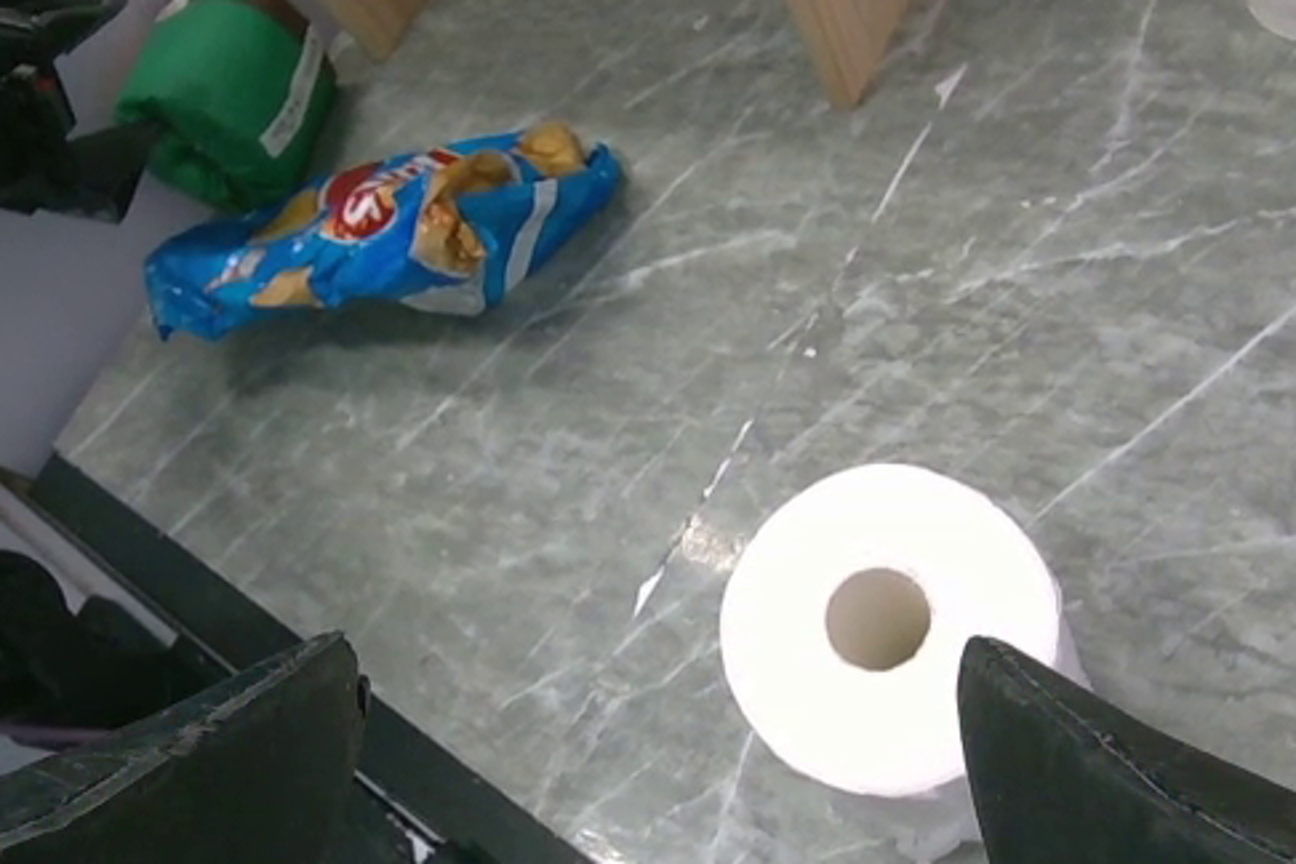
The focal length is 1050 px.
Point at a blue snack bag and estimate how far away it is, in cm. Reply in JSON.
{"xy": [438, 230], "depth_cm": 49.4}
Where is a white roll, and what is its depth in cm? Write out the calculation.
Pixel: (865, 585)
Opposite edges: (757, 735), (1017, 526)
Size in pixels = √((1017 - 757)² + (735 - 526)²) = 334 px
Actual size ≈ 10.6 cm
Distance from the camera = focal length × actual size / size in pixels = 1050 × 10.6 / 334 = 33.3 cm
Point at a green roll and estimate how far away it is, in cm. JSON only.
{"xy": [230, 73], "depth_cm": 67.1}
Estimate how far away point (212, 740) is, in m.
0.105
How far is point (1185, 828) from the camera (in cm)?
8.1
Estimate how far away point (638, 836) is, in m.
0.454
